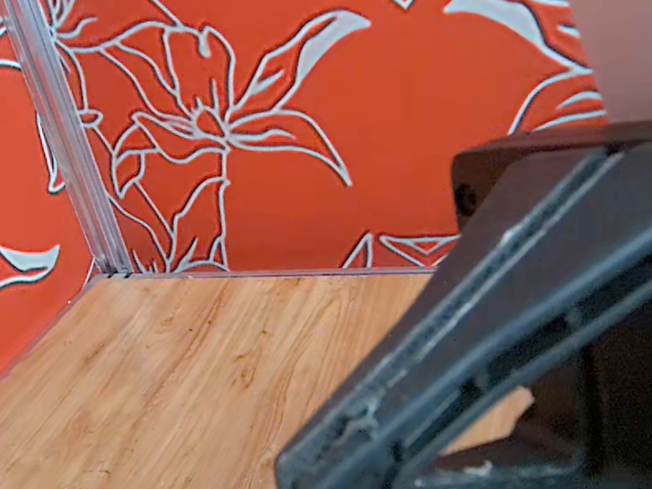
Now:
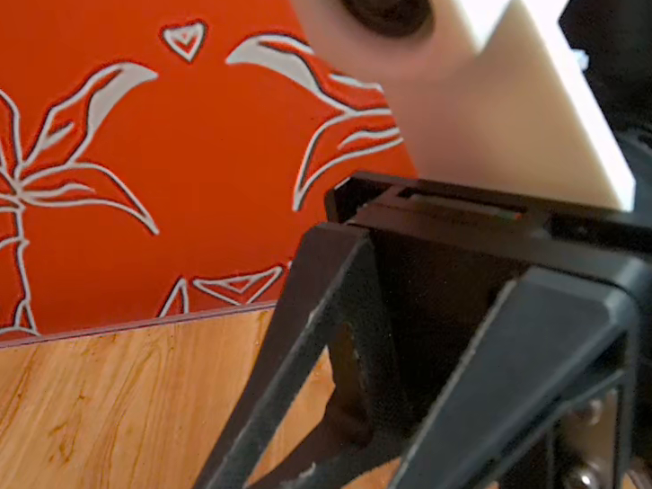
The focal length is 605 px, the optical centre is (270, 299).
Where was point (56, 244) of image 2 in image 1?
[254, 187]
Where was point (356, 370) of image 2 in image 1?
moved
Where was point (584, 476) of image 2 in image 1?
moved
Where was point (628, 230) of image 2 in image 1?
moved
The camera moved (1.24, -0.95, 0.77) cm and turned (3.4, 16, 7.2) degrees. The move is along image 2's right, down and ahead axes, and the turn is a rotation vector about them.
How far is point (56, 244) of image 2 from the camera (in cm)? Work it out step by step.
In image 1: (254, 187)
Lens distortion: small, but non-square pixels can throw off triangulation
Estimated depth ≈ 71.3 cm
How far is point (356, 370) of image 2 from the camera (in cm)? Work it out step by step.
In image 1: it moved, so can't triangulate
Estimated depth ≈ 16.0 cm
